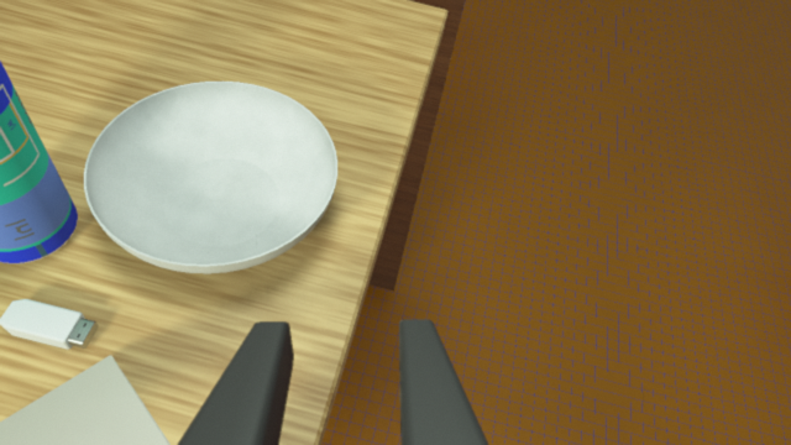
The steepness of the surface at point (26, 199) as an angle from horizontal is 90°.
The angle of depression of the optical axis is 53°.
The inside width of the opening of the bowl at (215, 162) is 139 millimetres.
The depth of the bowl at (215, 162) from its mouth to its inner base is 35 millimetres.
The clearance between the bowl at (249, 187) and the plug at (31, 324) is 39 millimetres.
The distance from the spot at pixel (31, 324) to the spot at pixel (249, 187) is 142 millimetres.
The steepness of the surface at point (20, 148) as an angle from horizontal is 90°.
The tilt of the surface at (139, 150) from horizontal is 40°.
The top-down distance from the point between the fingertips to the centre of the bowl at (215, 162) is 195 millimetres.
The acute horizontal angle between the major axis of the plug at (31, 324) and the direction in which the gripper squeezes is 13°.
